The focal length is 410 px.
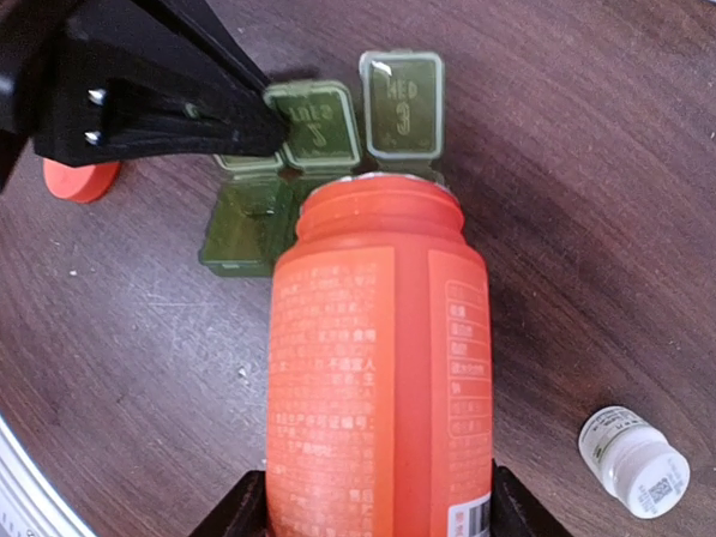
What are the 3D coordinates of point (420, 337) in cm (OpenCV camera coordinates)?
(1.1, 1.3, 7.4)

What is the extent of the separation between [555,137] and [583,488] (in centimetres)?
15.5

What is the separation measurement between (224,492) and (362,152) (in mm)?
172

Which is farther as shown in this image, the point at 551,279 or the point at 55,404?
the point at 55,404

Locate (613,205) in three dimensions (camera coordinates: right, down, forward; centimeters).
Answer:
(10.6, -2.7, 14.5)

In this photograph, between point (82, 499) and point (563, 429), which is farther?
point (82, 499)

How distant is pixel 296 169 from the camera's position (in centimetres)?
14.6

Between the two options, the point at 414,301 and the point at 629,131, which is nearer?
the point at 414,301

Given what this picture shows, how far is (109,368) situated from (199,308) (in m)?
0.073

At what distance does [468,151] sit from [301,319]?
0.364ft

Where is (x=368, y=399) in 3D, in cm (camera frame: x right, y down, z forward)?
(0.2, 2.3, 7.0)

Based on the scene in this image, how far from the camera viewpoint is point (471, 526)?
66 mm

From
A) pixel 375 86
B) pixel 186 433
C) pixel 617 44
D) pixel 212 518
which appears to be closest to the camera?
pixel 212 518

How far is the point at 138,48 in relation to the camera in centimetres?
8.2

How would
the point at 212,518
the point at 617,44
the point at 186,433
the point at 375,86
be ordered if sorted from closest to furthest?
the point at 212,518 → the point at 375,86 → the point at 617,44 → the point at 186,433

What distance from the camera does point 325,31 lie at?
0.168 metres

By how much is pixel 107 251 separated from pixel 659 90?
28.7 cm

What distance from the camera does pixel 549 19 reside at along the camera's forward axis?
149mm

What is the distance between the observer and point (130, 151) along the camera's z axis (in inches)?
4.67

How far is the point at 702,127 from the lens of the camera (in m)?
0.135

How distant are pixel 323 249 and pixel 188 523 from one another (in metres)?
0.195

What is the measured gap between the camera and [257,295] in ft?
0.567

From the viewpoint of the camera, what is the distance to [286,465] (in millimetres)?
74
